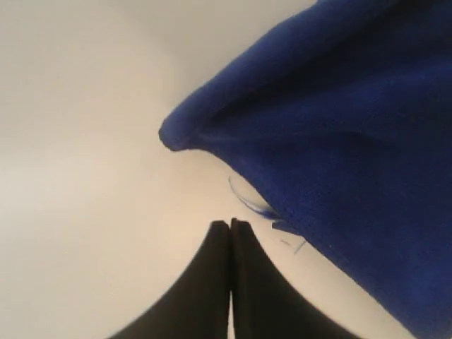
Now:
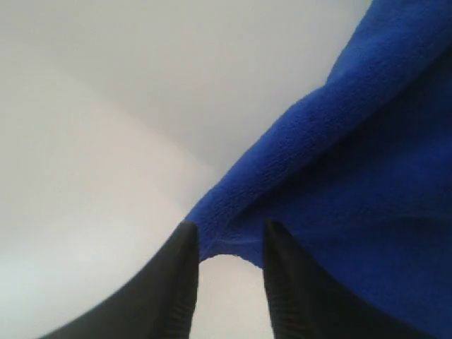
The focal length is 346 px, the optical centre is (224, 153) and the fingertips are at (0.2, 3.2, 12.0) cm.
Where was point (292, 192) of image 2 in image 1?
[264, 98]
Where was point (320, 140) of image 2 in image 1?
[297, 55]
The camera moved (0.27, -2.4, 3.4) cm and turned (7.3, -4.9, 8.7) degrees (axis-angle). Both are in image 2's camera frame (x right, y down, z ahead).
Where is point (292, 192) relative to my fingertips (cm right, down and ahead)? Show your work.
In image 1: (264, 98)
Lens distortion: small
Corrected for the turn = (264, 98) rotated by (-7.3, 4.9, -8.7) degrees = (288, 134)
Shift in y = 134 - 192 = -58 px
Pixels from centre = 134 - 153 = -19 px
Depth = (focal length * move down - pixels from centre * move ahead) / shift = (346 * (-2.4) - (-19) * 3.4) / (-58) = (-830.4 - (-64.6)) / (-58) = -765.8 / (-58) = 13.2 cm
Right of the camera = (x - centre x) * depth / focal length = (292 - 224) * 13.2 / 346 = 2.6 cm
Down from the camera = (y - centre y) * depth / focal length = (192 - 153) * 13.2 / 346 = 1.5 cm
Offset = (right, down, depth) - fingertips = (2.6, 1.5, 13.2) - (0.2, 3.2, 12.0) = (2.4, -1.7, 1.2) cm
Between the fingers? no
